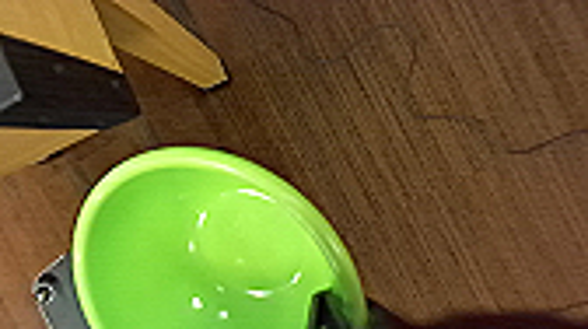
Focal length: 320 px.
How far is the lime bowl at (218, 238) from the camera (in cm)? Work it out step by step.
Actual size: about 13.3 cm
Edges: (75, 238), (341, 238)
Apparent size = 341 - 75 = 266 px
Distance from the camera = focal length * actual size / apparent size = 320 * 13.3 / 266 = 16.0 cm
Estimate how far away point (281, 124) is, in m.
0.961
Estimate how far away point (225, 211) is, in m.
0.171
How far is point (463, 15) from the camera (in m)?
0.875
